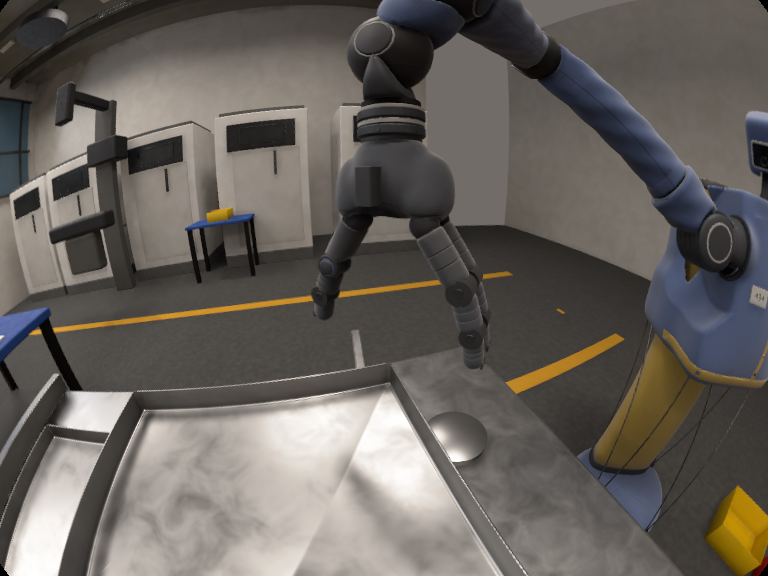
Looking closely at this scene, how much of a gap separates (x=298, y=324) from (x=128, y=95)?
6.371 meters

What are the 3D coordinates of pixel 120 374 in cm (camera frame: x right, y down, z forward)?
(-210.8, 69.2, 151.1)

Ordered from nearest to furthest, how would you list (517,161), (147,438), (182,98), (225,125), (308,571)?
(308,571) → (147,438) → (225,125) → (182,98) → (517,161)

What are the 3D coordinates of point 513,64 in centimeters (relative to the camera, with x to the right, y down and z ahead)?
(27.1, -46.8, 42.4)

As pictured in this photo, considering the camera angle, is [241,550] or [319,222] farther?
[319,222]

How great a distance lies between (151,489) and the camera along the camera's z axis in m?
0.212

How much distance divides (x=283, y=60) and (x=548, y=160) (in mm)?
6038

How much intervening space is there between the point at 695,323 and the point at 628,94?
557.7 cm

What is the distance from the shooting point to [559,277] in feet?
11.340

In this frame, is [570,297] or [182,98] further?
[182,98]

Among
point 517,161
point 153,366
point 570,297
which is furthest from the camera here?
point 517,161

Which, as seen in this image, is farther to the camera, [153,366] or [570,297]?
[570,297]

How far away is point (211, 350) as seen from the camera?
1.958 m

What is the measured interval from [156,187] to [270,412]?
4470 mm

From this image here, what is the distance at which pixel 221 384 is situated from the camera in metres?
1.614

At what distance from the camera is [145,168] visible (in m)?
2.879

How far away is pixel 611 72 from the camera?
296.7 centimetres

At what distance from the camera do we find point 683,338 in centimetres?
43.1

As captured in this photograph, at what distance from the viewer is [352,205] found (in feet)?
0.777

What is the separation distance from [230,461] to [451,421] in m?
0.326

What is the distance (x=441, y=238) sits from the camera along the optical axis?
0.215 m

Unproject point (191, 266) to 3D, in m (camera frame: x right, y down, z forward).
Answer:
(-2.961, -0.331, 3.688)

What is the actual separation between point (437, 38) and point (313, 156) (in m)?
5.697
